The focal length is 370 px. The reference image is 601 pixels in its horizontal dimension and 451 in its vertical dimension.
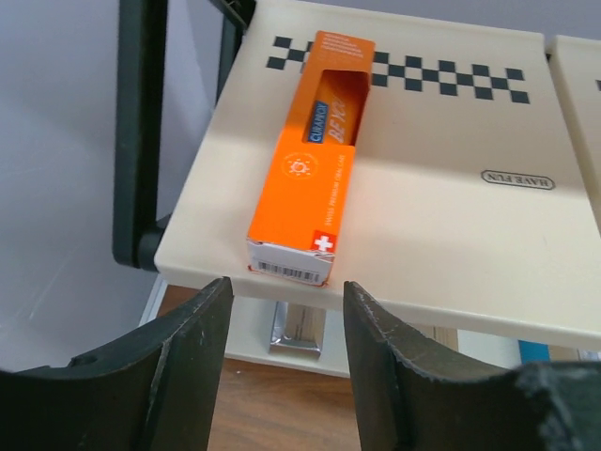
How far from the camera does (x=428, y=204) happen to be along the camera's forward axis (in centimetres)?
20.2

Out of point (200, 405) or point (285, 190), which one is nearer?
point (200, 405)

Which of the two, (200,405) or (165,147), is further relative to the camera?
(165,147)

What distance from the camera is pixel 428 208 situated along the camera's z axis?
0.657 ft

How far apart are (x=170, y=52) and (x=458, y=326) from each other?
407 mm

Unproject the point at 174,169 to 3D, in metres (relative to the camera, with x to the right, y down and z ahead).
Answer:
(-0.168, -0.075, 0.464)

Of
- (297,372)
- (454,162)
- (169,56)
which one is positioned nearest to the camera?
(454,162)

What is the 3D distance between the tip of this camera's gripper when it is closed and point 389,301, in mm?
53

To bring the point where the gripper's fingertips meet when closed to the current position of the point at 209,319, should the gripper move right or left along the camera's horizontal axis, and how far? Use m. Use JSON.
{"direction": "left", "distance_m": 0.022}

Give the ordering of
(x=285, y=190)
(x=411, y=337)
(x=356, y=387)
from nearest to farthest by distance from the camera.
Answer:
(x=411, y=337) → (x=356, y=387) → (x=285, y=190)

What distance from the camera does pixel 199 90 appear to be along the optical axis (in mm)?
499

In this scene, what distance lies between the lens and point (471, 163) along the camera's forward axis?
0.219 meters

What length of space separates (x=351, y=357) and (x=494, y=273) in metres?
0.099

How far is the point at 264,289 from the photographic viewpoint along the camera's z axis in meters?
0.177

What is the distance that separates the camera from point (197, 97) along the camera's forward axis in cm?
49.9

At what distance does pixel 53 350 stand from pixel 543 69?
17.30 inches

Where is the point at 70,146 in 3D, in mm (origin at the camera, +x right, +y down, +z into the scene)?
(-182, -64, 280)

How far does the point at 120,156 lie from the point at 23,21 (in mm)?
138

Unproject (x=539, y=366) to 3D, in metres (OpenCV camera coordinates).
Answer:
(0.022, 0.013, 0.033)

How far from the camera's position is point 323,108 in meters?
0.189

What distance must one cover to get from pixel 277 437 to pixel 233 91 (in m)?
0.305

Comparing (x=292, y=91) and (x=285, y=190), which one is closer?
(x=285, y=190)

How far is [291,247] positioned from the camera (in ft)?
0.487

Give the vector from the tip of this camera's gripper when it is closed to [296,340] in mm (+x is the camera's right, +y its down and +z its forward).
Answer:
(-1, 73, 171)

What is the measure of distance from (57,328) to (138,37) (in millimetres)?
251

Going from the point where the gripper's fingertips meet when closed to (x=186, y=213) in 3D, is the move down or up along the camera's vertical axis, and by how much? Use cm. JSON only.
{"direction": "up", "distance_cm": 3.2}

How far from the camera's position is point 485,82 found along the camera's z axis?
0.844ft
